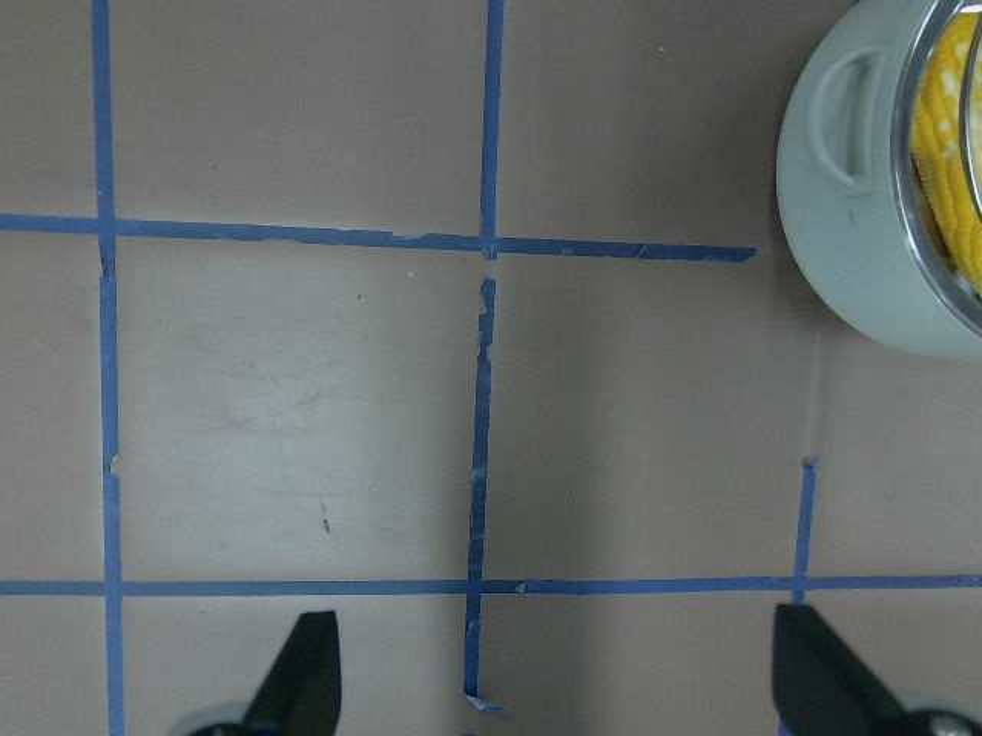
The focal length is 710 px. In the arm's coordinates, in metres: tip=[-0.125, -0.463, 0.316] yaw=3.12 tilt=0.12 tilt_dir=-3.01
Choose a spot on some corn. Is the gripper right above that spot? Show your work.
Corn: pixel (936, 146)
Spot straight below the gripper: (461, 412)
Error right in the picture ≈ 0.272 m
Error up in the picture ≈ 0.156 m
Picture right, in the arm's axes = (cos(yaw), sin(yaw)) = (cos(3.12), sin(3.12)) = (-1.000, 0.022)
Picture up, in the arm's axes = (-sin(yaw), cos(yaw)) = (-0.022, -1.000)
Move = error right · picture right + error up · picture up = 0.272 · (-1.000, 0.022) + 0.156 · (-0.022, -1.000) = (-0.275, -0.150) m
Target = tip + move = (-0.125, -0.463) + (-0.275, -0.150) = (-0.400, -0.613) m
Distance to move = √((-0.275)² + (-0.150)²) = 0.313 m
Lined up (within 0.02 m)? 0.313 ≥ 0.02, so no
